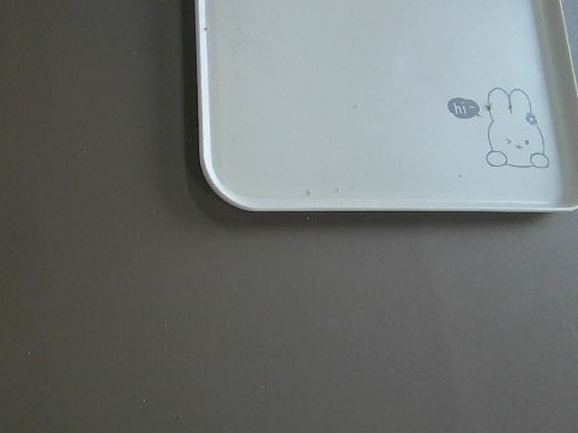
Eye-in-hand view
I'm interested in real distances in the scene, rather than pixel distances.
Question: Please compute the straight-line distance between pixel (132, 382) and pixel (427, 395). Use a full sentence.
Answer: Measured in 3D, the distance from pixel (132, 382) to pixel (427, 395) is 18.5 centimetres.

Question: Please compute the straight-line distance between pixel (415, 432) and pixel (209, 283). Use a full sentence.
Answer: Measured in 3D, the distance from pixel (415, 432) to pixel (209, 283) is 15.9 centimetres.

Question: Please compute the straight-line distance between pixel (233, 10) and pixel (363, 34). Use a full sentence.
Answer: Measured in 3D, the distance from pixel (233, 10) to pixel (363, 34) is 9.7 centimetres.

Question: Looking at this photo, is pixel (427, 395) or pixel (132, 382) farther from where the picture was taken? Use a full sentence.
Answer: As for pixel (427, 395) and pixel (132, 382), the farther away is pixel (427, 395).

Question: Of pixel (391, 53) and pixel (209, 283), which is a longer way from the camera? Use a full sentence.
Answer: Of the two, pixel (391, 53) and pixel (209, 283), the farther is pixel (391, 53).

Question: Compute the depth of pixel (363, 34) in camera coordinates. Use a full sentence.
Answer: Looking through the camera, pixel (363, 34) is about 39.4 centimetres away.

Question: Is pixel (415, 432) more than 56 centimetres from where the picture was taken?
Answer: no

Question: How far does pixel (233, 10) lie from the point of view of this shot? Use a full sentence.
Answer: From the lens, pixel (233, 10) is about 35.7 centimetres away.

